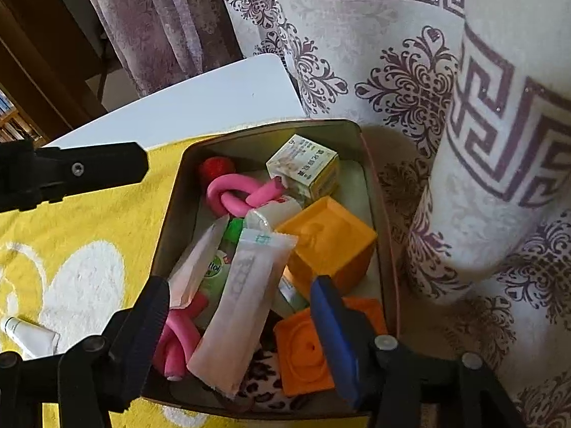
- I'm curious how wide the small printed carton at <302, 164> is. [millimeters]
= 62
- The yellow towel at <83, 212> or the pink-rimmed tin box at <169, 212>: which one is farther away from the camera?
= yellow towel
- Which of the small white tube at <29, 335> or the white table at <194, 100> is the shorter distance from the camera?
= small white tube
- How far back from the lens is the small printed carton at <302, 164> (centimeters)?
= 26.4
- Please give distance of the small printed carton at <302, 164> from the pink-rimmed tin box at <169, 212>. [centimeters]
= 12.2
